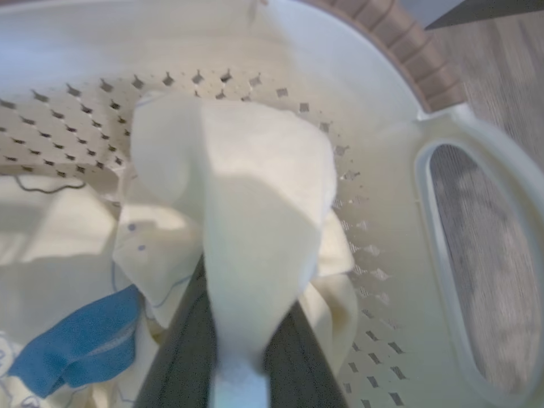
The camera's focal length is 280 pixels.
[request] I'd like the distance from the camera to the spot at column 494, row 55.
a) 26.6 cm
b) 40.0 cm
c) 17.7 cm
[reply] b)
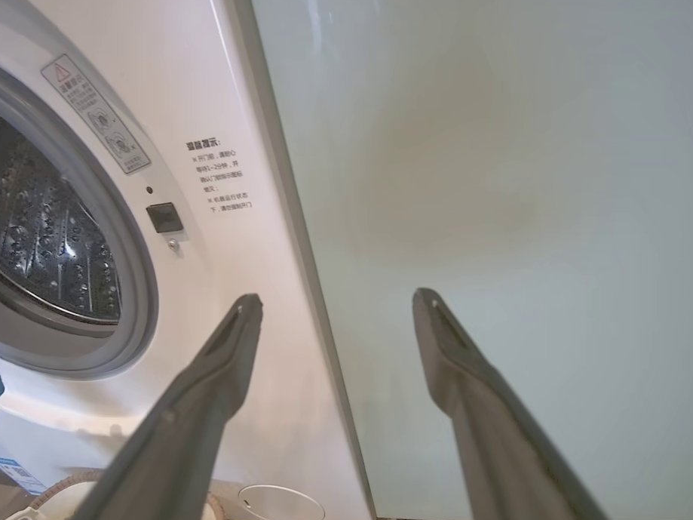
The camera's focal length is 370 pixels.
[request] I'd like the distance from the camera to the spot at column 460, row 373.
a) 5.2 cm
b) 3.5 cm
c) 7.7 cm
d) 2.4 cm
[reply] c)
